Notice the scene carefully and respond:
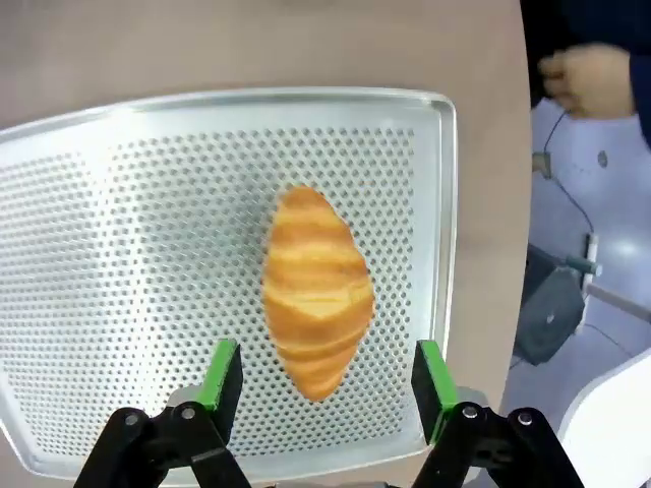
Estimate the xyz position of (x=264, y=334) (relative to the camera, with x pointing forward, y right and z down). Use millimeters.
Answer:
(254, -43, 59)

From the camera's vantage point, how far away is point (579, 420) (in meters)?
0.378

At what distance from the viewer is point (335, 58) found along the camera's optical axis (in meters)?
0.221

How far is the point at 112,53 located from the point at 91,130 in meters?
0.054

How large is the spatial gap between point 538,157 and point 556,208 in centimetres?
24.5

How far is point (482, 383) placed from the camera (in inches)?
12.16

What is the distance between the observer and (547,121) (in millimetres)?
1236

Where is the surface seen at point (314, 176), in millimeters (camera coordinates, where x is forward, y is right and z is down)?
(236, -7, -49)

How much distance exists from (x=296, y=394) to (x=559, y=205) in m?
1.496

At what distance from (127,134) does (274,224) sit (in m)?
0.113

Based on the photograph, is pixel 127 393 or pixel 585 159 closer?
pixel 127 393

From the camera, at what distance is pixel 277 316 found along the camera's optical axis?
0.211m

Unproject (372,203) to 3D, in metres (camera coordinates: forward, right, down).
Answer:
(0.251, 0.032, -0.033)

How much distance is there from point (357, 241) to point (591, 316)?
184.6 centimetres

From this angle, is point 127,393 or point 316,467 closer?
point 127,393

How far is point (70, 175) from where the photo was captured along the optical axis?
0.661 ft

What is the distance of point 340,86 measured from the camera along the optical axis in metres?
0.226

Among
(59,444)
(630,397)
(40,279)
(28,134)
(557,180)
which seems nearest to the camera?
(28,134)

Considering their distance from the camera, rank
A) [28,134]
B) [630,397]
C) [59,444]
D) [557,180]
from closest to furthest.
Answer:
[28,134], [59,444], [630,397], [557,180]

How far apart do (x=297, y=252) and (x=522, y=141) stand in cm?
20.5

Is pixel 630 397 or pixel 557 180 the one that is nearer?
pixel 630 397

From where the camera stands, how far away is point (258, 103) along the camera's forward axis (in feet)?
0.713

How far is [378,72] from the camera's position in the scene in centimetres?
22.9
